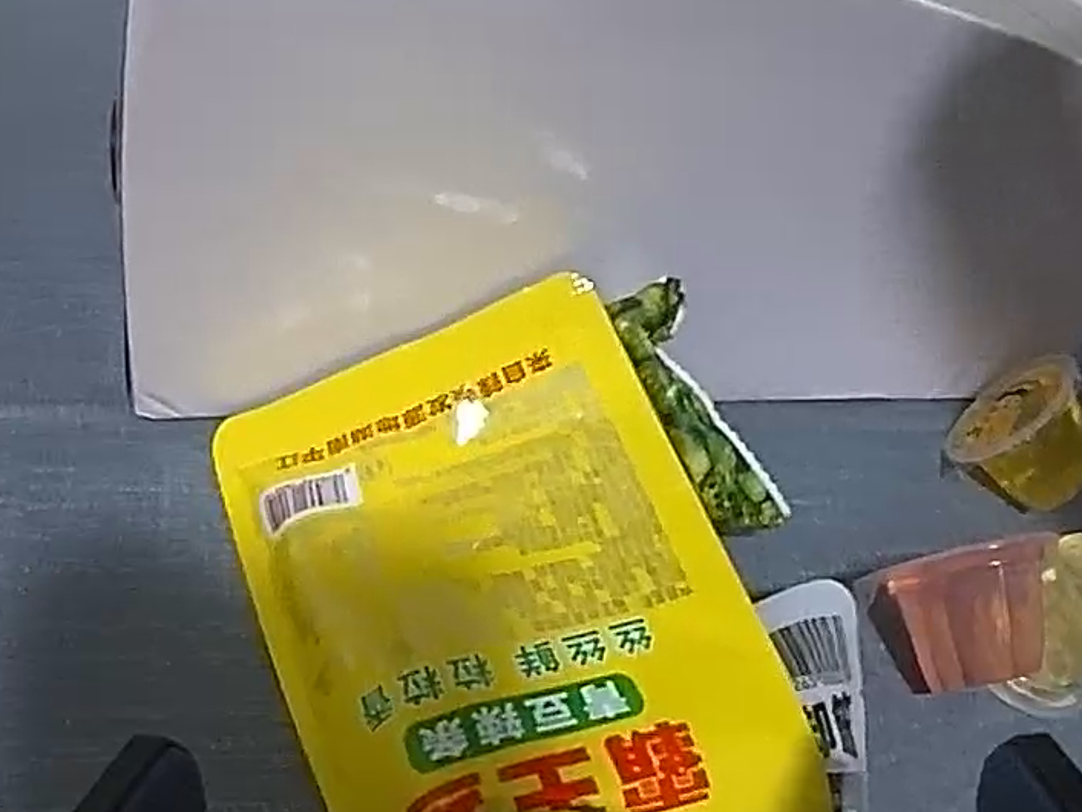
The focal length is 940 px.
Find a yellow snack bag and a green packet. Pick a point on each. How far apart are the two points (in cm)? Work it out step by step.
Yellow snack bag: at (508, 622), depth ~ 15.8 cm
Green packet: at (730, 477), depth ~ 20.2 cm
Difference across the image ~ 5.0 cm
Depth difference = 20.2 - 15.8 = 4.4 cm
Total distance = sqrt(difference across the image**2 + depth difference**2) = sqrt(5.0**2 + 4.4**2) = 6.7 cm
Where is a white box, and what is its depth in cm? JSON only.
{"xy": [423, 89], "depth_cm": 15.1}
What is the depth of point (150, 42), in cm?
12.6
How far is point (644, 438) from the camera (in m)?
0.184
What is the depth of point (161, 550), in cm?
17.1
